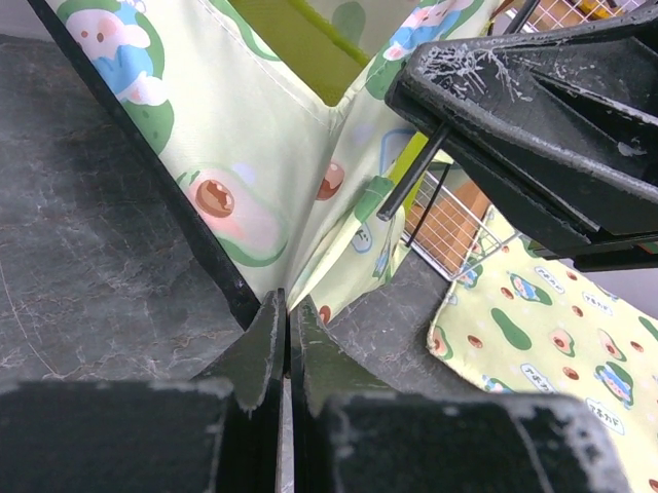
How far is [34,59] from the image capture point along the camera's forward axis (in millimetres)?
383

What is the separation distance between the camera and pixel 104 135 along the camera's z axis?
0.381 meters

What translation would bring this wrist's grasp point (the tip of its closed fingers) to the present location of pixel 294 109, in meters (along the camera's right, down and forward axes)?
(0.001, -0.066, 0.001)

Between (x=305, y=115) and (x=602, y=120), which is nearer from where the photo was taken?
(x=602, y=120)

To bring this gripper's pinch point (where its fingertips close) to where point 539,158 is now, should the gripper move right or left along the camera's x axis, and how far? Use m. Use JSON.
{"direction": "right", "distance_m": 0.062}

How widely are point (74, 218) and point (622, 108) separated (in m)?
0.342

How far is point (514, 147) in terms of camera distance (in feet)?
0.356

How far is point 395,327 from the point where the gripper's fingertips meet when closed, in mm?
319

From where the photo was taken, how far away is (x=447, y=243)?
22.25 inches

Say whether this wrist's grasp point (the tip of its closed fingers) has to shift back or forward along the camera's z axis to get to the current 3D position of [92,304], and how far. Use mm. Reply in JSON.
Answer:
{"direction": "forward", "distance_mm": 152}

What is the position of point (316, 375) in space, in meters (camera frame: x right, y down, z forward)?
(-0.002, 0.024, 0.081)

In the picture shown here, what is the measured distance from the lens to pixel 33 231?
303 mm

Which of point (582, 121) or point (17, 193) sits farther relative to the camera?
point (17, 193)

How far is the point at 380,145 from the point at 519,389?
0.384 m

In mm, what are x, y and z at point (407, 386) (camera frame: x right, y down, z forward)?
(73, 131, 420)

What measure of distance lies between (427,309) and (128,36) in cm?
41.2

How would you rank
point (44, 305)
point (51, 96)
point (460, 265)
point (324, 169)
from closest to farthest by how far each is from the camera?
point (324, 169) → point (44, 305) → point (51, 96) → point (460, 265)

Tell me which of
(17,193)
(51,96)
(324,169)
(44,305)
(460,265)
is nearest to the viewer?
(324,169)

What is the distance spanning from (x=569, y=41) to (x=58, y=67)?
1.423ft

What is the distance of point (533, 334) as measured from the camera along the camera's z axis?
0.517 meters

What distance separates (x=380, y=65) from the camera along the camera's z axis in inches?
5.69

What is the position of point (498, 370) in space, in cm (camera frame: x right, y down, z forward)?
(16.6, 12.2, 45.0)

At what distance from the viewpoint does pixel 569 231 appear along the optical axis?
0.123 m

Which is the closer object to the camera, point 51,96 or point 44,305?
point 44,305

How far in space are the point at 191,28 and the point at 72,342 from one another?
8.90 inches

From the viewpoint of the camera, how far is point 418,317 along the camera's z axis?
18.82 inches
